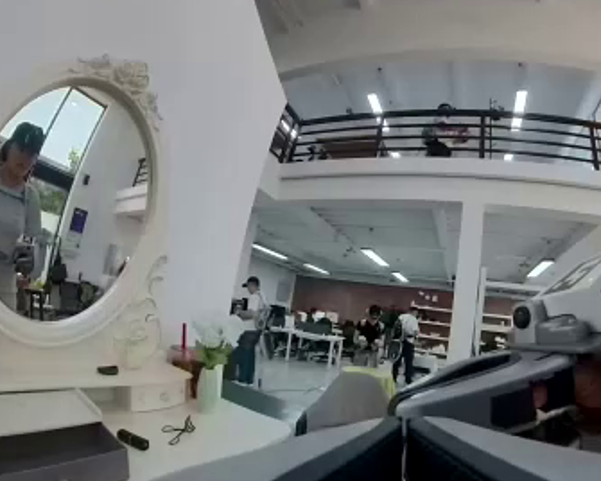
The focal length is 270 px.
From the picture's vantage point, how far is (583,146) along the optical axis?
195.1 cm

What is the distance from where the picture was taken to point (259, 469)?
0.064m

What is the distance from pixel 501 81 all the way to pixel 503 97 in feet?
0.885

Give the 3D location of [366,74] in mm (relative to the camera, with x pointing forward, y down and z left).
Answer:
(4246, -2805, -914)

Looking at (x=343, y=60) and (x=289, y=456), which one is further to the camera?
(x=343, y=60)

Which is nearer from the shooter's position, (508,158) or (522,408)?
(522,408)

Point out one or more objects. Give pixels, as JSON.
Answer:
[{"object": "box", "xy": [51, 467]}]

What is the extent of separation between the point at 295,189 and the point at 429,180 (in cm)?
171.6

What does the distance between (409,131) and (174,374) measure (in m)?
3.519

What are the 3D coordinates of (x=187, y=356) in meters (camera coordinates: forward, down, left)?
(0.861, 0.353, 0.382)

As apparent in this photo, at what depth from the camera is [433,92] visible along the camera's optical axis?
3.885 m

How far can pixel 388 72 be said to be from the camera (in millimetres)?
4060

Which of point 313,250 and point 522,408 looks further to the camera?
point 313,250

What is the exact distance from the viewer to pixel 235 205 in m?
1.165

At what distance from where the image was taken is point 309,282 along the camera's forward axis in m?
5.353

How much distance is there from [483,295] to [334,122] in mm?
3181

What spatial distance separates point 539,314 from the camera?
5.25 inches

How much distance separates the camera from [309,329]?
4960 millimetres
